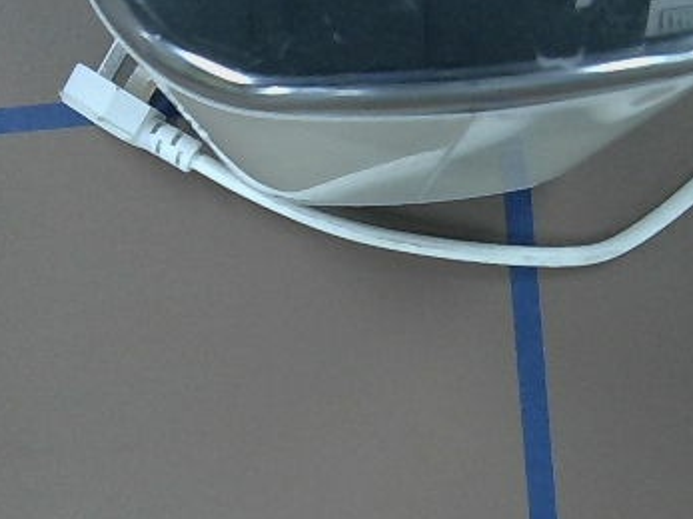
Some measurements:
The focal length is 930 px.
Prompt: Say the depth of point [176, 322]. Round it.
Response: 14 inches

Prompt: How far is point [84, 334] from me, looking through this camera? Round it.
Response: 14 inches

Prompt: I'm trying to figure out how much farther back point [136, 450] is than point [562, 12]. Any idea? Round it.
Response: 7 inches

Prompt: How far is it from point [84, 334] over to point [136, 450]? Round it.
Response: 2 inches

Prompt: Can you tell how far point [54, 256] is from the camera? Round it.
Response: 14 inches

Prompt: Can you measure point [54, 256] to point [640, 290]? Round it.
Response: 9 inches

